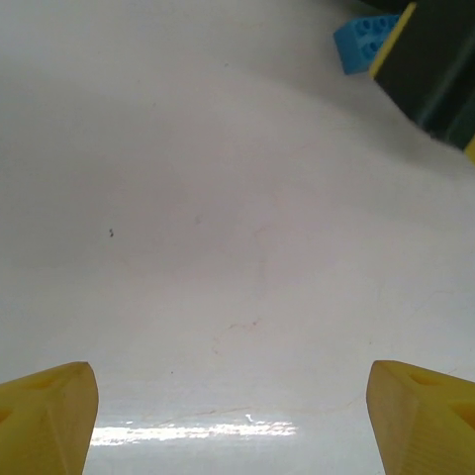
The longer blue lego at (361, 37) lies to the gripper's right.
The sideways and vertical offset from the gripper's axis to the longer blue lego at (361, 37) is 0.09 meters right and 0.08 meters up.
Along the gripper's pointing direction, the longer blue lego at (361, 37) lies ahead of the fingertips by 0.23 meters.
